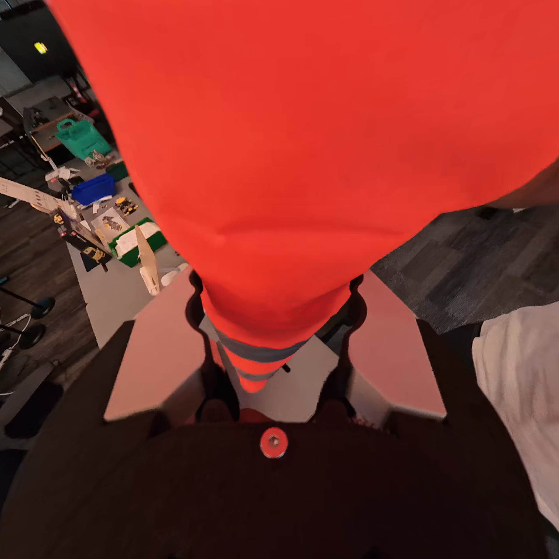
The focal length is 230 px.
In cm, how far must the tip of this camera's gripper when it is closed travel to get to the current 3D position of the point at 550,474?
55.0

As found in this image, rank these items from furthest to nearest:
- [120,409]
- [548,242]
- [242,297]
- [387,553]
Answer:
[548,242], [242,297], [120,409], [387,553]

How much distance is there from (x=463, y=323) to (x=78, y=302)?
3.301 metres

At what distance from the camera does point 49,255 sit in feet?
9.866

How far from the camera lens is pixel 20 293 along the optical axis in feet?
8.761

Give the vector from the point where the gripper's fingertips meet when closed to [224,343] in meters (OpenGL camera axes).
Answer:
(-0.039, -0.060, -0.015)

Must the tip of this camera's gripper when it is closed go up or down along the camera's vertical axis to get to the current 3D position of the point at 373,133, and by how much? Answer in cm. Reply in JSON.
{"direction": "up", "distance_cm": 1.6}

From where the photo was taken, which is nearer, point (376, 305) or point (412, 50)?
point (412, 50)

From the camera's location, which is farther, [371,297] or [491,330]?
[491,330]

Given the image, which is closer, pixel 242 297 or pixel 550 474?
pixel 242 297

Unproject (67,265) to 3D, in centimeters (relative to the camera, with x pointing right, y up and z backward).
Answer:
(-252.5, 16.5, -279.2)

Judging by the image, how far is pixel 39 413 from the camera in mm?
1673

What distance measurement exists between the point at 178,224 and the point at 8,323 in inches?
142.32

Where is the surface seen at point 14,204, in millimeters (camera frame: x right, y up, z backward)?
(-4720, 1342, -4181)

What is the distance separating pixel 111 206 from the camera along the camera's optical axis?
185.9 cm

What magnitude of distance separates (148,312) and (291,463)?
71mm

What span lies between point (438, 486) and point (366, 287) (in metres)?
0.071

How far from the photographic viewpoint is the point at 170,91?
0.045 metres

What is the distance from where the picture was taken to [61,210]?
4.866ft

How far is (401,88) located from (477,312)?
189.4 cm

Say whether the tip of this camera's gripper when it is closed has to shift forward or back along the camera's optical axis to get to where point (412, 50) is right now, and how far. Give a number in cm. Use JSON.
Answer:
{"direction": "back", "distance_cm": 11.3}

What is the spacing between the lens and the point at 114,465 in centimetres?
4.9

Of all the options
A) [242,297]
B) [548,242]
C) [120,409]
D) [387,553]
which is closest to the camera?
[387,553]

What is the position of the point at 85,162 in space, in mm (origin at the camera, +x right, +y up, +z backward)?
(-2091, 1258, -2531)

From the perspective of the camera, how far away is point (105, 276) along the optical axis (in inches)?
55.59

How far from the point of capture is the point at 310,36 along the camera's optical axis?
1.51 inches

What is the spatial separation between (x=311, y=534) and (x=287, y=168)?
0.070 metres
